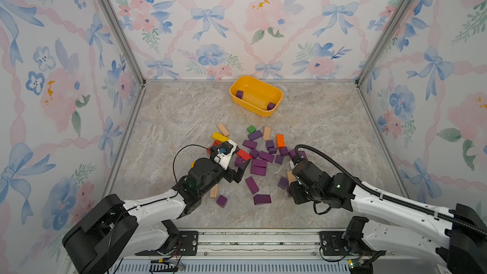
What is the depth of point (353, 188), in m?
0.56
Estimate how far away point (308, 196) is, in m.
0.69
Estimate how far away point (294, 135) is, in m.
1.03
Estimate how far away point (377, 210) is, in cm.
51.7
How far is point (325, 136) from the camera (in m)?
1.02
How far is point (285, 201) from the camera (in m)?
0.85
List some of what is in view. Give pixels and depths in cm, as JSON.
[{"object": "purple cube", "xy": [221, 200], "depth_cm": 82.5}, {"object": "purple cube", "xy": [283, 183], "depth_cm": 86.6}, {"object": "natural wood brick", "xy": [266, 133], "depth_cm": 102.4}, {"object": "yellow plastic storage bin", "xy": [258, 93], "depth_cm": 116.6}, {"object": "purple brick centre slanted", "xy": [264, 156], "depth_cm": 95.6}, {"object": "yellow long brick", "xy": [220, 137], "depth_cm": 100.2}]
